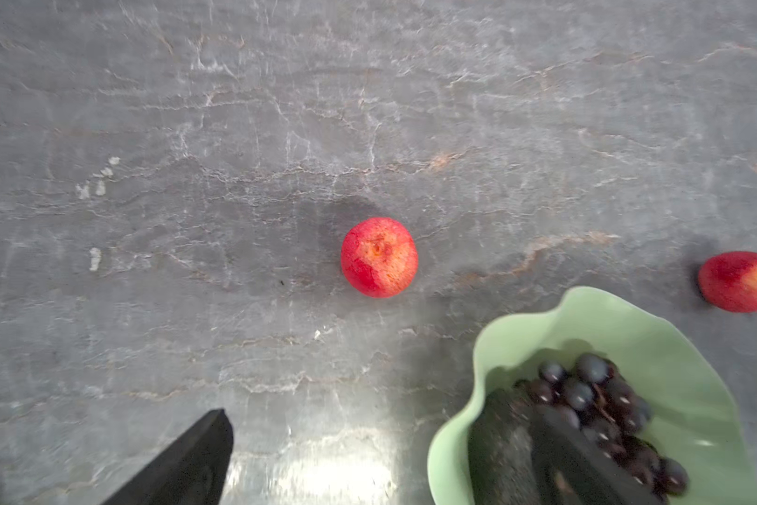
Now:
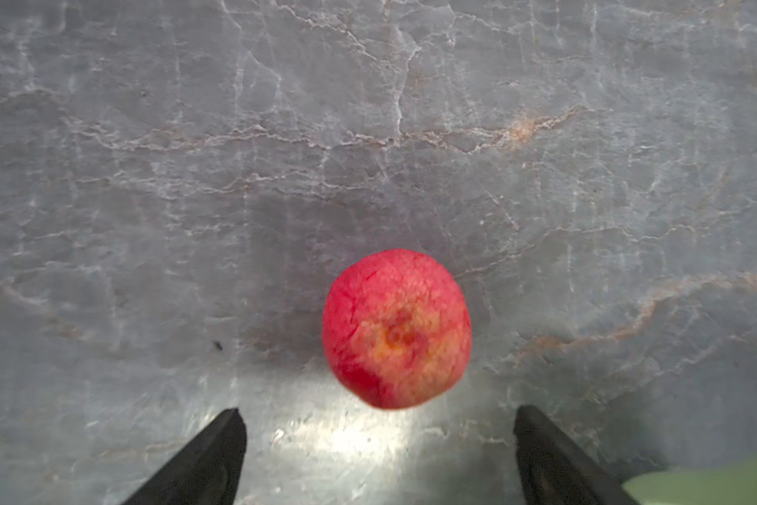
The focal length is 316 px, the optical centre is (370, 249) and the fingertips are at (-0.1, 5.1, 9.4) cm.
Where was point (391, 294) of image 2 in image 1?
[373, 228]
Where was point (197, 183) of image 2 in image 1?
[268, 197]
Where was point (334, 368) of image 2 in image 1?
[348, 270]
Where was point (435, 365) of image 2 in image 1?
[397, 260]
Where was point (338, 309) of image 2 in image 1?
[349, 239]
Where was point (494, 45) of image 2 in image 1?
[420, 119]
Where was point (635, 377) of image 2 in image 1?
[530, 296]
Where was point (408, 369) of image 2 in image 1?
[384, 263]
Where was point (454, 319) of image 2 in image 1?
[404, 239]
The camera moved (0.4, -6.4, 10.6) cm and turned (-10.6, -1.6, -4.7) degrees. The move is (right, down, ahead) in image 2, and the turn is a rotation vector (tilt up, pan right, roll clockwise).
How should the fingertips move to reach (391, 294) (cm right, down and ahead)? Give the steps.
Match in image 1: (373, 228)
Lens distortion: small
Without the rotation = (373, 228) rotated by (10.6, 1.6, 4.7) degrees = (386, 169)
Disparity in y = 169 - 294 = -125 px
Pixels from centre = 169 - 249 = -80 px
Depth = (focal length * move down - pixels from centre * move ahead) / disparity = (316 * (-6.4) - (-80) * 10.6) / (-125) = (-2022.4 - (-848)) / (-125) = -1174.4 / (-125) = 9.4 cm
Right of the camera = (x - centre x) * depth / focal length = (391 - 370) * 9.4 / 316 = 0.6 cm
Down from the camera = (y - centre y) * depth / focal length = (294 - 249) * 9.4 / 316 = 1.3 cm
Offset = (right, down, depth) - fingertips = (0.6, 1.3, 9.4) - (-0.1, 5.1, 9.4) = (0.7, -3.8, 0.0) cm
Is that point where the fingertips would close? no
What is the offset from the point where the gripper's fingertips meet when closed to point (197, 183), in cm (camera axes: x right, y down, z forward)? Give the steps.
Match in image 1: (268, 197)
Lens distortion: small
Without the rotation = (268, 197) rotated by (10.6, 1.6, 4.7) degrees = (280, 127)
Disparity in x = 280 - 197 = 83 px
Pixels from centre = 280 - 370 = -90 px
Depth = (focal length * move right - pixels from centre * move ahead) / disparity = (316 * 0.4 - (-90) * 10.6) / 83 = (126.4 - (-954)) / 83 = 1080.4 / 83 = 13.0 cm
Right of the camera: about -7.2 cm
Down from the camera: about -2.5 cm
Offset = (right, down, depth) - fingertips = (-7.2, -2.5, 13.0) - (-0.1, 5.1, 9.4) = (-7.1, -7.6, 3.6) cm
Is that point where the fingertips would close? no
